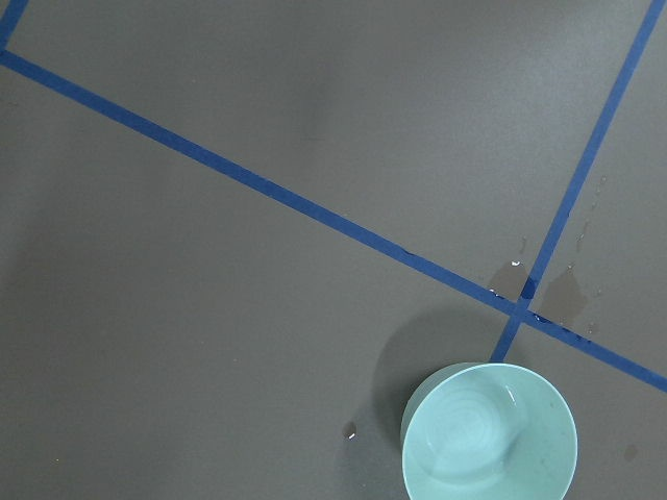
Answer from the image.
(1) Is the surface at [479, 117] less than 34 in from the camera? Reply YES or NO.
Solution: YES
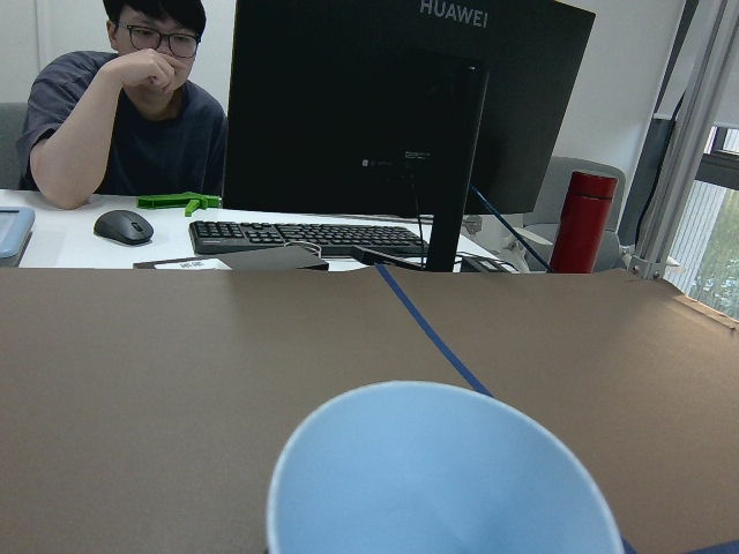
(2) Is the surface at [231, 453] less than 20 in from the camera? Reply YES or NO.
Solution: YES
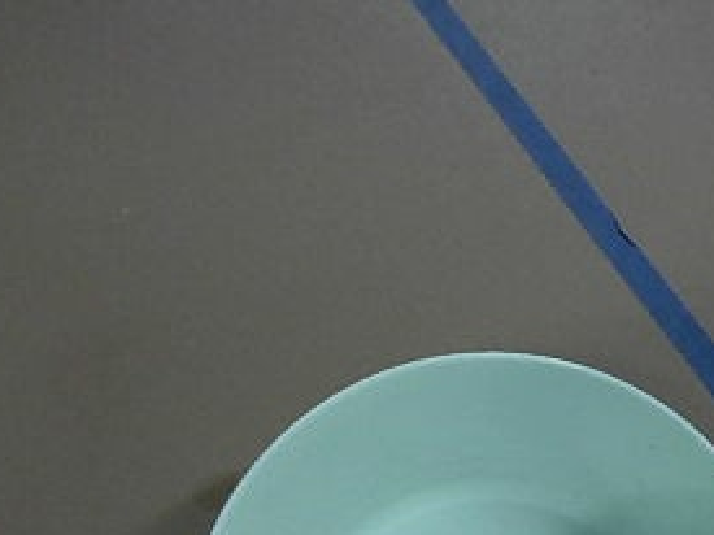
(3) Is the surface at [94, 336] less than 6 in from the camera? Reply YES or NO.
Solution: NO
